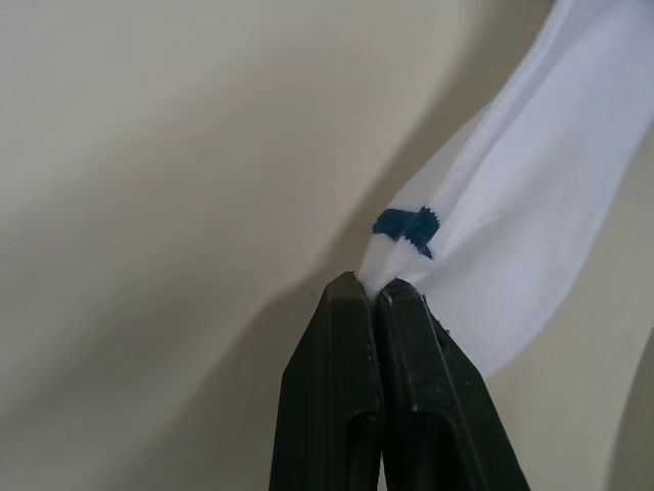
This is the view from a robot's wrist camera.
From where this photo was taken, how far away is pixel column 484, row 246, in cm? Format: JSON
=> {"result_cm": 10.6}
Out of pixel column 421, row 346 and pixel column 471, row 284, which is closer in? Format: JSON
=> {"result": "pixel column 421, row 346"}
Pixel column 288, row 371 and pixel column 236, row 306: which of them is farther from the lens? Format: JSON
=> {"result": "pixel column 236, row 306"}
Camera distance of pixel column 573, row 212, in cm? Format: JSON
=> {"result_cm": 12.3}
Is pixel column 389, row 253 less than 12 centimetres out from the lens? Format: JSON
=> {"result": true}
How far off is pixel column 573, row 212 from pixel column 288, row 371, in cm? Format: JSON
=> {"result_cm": 10.4}
